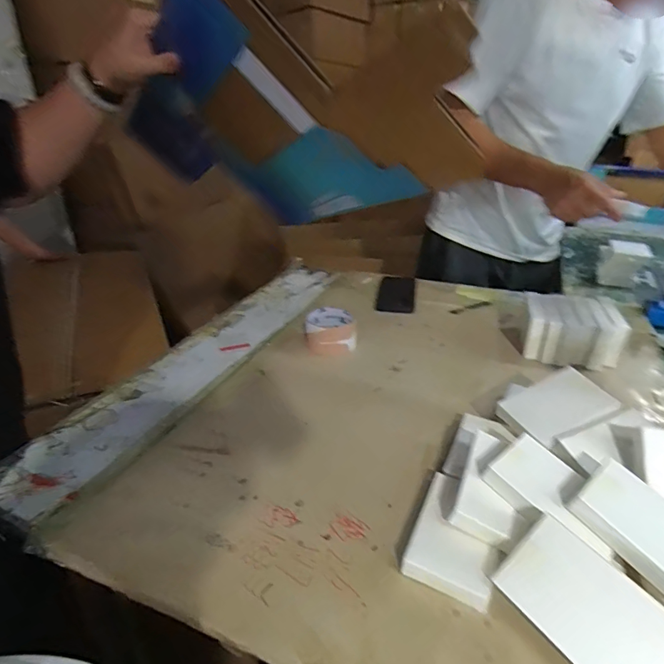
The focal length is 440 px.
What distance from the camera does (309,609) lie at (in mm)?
351

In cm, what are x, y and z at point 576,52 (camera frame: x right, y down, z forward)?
(48.3, -55.2, 86.0)

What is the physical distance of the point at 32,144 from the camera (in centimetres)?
49.2

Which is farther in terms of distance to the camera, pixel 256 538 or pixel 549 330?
pixel 549 330

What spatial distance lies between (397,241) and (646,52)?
4.677 ft

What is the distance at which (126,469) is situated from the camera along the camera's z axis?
48.8 centimetres

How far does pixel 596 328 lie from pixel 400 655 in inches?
20.60

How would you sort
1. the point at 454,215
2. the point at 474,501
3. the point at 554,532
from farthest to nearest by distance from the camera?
the point at 454,215, the point at 474,501, the point at 554,532

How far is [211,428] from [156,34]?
44.9 centimetres

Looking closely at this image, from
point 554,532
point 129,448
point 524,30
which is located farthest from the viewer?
point 524,30

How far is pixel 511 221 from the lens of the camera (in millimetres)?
1071

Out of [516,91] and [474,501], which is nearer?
[474,501]

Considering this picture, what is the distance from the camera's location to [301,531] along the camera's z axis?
423mm

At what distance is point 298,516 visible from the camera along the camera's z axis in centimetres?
43.7

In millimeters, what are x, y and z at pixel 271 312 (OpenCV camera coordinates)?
(-121, -38, 871)

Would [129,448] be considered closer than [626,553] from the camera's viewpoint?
No

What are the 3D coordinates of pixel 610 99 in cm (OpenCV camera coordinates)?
(60.2, -50.2, 94.2)

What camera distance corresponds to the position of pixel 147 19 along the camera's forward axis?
501mm

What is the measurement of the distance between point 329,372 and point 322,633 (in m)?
0.37

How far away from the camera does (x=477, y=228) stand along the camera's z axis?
3.524ft

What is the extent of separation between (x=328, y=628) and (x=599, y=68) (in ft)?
3.60

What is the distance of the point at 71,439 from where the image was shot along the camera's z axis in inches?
21.18

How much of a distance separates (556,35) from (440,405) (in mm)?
766
